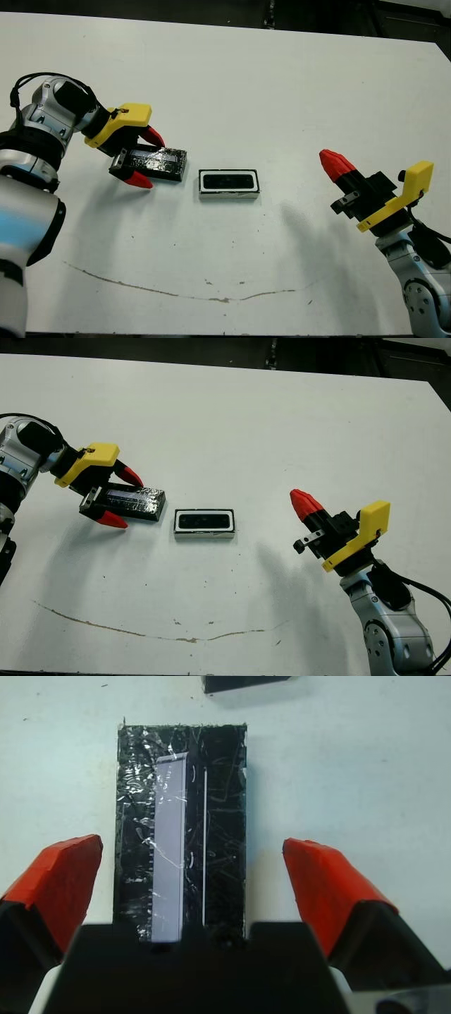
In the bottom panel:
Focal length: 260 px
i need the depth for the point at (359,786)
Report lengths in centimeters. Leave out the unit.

14.1

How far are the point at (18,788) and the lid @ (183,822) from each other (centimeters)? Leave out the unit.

8.7

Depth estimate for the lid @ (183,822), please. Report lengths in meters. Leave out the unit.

0.100

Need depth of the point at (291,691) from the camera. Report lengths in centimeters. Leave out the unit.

14.4

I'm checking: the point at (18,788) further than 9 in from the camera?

No.

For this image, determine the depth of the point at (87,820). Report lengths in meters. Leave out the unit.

0.120

